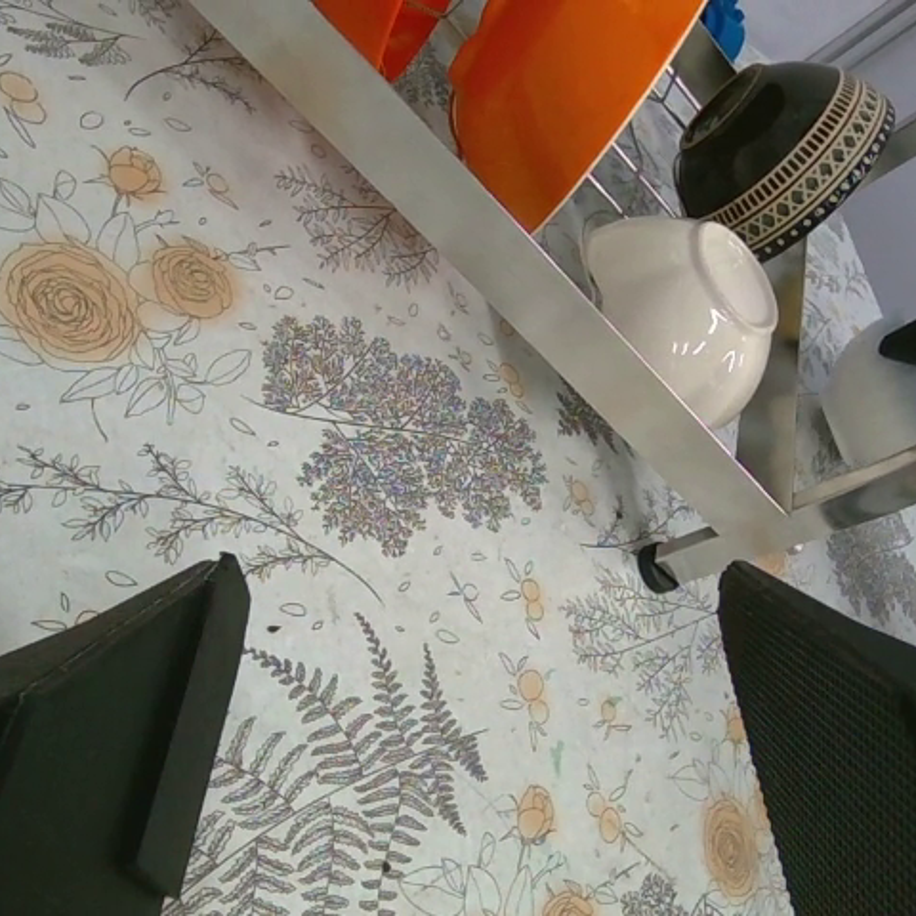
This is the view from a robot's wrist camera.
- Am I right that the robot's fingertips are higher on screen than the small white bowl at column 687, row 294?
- No
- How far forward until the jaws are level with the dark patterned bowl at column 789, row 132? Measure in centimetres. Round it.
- 27 cm
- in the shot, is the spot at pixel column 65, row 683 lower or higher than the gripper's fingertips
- Lower
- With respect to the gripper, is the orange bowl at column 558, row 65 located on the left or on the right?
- Right
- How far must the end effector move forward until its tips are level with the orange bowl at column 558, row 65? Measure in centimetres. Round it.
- 18 cm
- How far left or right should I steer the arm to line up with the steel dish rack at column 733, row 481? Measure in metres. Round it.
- Right: 0.10 m
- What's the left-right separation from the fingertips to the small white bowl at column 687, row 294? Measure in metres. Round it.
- Right: 0.08 m
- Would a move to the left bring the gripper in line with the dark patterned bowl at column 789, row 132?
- No
